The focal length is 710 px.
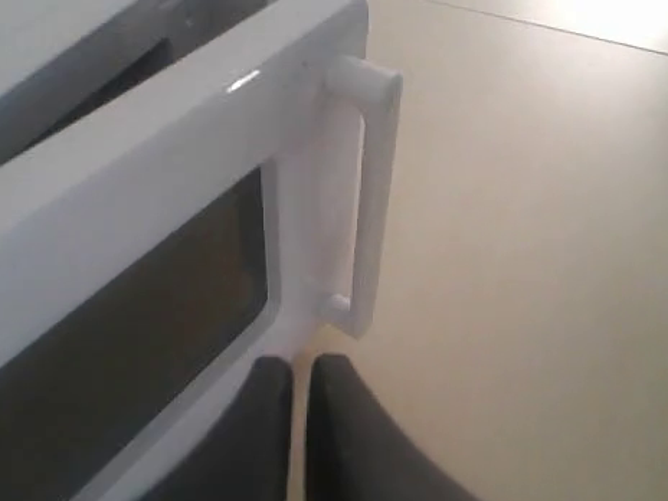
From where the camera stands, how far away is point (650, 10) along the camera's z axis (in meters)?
0.797

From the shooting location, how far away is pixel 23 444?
0.281m

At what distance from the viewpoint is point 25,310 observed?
232 mm

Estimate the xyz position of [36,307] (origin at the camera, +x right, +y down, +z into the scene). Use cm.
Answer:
(-10.0, 1.9, 23.7)

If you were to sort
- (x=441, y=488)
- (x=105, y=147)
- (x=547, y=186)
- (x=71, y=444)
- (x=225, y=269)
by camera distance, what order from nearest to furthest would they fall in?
(x=441, y=488)
(x=105, y=147)
(x=71, y=444)
(x=225, y=269)
(x=547, y=186)

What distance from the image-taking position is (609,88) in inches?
27.55

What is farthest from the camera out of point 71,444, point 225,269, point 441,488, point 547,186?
point 547,186

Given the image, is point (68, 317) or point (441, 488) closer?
point (441, 488)

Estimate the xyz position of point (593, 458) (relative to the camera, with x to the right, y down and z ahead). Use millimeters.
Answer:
(157, 126, 440)

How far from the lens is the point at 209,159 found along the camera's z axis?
0.915ft

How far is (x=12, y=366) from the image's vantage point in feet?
0.829

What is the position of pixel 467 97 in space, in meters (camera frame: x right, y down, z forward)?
(0.129, -0.149, 0.695)

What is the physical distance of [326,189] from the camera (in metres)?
0.380

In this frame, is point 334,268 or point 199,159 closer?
point 199,159

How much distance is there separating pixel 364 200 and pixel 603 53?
0.492m

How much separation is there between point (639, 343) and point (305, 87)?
1.043ft

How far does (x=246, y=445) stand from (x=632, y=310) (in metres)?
0.485

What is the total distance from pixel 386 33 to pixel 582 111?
0.230 meters

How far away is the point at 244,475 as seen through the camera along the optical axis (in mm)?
76

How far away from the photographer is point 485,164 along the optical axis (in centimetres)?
62.6

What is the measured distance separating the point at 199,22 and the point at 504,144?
369 mm

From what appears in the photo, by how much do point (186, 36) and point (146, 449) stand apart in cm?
21.1
